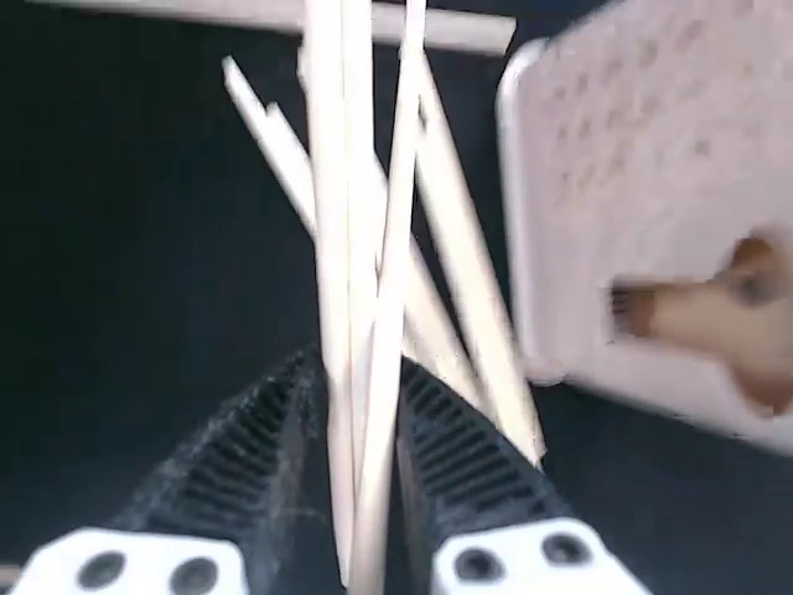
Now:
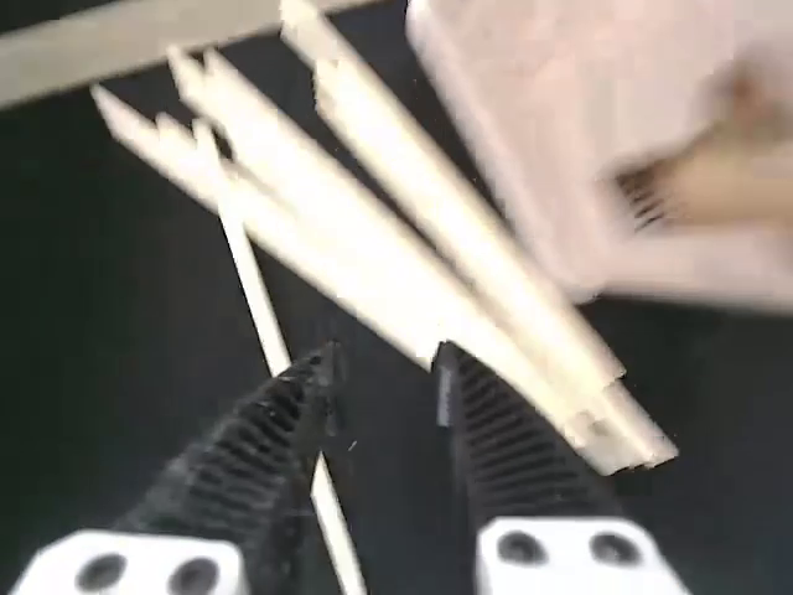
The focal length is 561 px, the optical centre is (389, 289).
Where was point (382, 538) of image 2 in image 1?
[314, 537]
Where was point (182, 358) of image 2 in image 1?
[204, 332]
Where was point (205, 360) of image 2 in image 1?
[222, 339]
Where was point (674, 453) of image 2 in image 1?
hidden
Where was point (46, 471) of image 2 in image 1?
[48, 394]
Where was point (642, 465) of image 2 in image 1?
hidden
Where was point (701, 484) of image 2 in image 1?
hidden
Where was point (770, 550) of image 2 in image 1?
out of view
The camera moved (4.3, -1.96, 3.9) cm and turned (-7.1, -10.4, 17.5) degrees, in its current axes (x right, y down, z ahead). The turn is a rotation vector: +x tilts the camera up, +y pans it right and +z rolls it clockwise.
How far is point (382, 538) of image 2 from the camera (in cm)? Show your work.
Same point in image 1: (314, 537)
Lens distortion: small
Without the rotation = (314, 537) rotated by (7.1, 10.4, -17.5) degrees = (480, 455)
Shift in x = 480 − 382 = 98 px
Pixels from centre = 480 − 389 = 91 px
Depth = (focal length × move right − pixels from centre × move ahead) ÷ shift = (561 × 4.3 − 91 × 3.9) ÷ 98 = (2412.3 − 354.9) ÷ 98 = 2057.4 ÷ 98 = 21.0 cm
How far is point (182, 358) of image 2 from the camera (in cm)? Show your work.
Same point in image 1: (204, 332)
Lens distortion: small
Without the rotation = (204, 332) rotated by (7.1, 10.4, -17.5) degrees = (321, 299)
Shift in x = 321 − 182 = 139 px
Pixels from centre = 321 − 389 = -68 px
Depth = (focal length × move right − pixels from centre × move ahead) ÷ shift = (561 × 4.3 − (-68) × 3.9) ÷ 139 = (2412.3 − (-265.2)) ÷ 139 = 2677.5 ÷ 139 = 19.3 cm
